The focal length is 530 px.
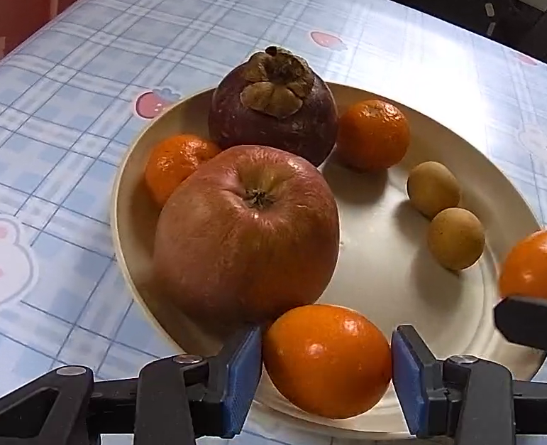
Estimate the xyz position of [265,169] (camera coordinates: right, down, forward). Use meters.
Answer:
(-0.003, -0.018, 0.179)

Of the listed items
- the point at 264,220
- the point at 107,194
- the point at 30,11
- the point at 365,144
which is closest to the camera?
the point at 264,220

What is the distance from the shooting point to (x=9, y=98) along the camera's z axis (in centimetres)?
27.5

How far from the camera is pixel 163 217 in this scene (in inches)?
7.07

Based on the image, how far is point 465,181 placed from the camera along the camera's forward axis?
0.272m

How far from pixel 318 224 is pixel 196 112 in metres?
0.111

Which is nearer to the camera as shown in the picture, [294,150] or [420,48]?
[294,150]

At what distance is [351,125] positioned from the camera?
10.46 inches

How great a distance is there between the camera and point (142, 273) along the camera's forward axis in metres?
0.185

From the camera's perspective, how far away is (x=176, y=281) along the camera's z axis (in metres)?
0.175

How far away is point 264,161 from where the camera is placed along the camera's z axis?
180 millimetres

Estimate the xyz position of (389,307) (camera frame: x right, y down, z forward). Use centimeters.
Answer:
(4.9, 3.6, 22.1)

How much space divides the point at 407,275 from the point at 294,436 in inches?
3.68

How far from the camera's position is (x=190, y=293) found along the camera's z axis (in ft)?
0.570

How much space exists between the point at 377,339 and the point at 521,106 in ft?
1.082

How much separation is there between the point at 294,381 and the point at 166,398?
53 mm

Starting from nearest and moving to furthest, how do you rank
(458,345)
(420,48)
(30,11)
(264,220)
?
(264,220)
(458,345)
(420,48)
(30,11)

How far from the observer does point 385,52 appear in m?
0.397

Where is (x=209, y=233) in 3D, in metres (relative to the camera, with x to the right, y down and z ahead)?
(-0.020, 0.003, 0.166)

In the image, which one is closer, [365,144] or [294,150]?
[294,150]

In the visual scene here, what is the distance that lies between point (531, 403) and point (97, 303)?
0.542 feet

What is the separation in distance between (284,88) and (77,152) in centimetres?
11.2

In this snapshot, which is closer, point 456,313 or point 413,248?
point 456,313
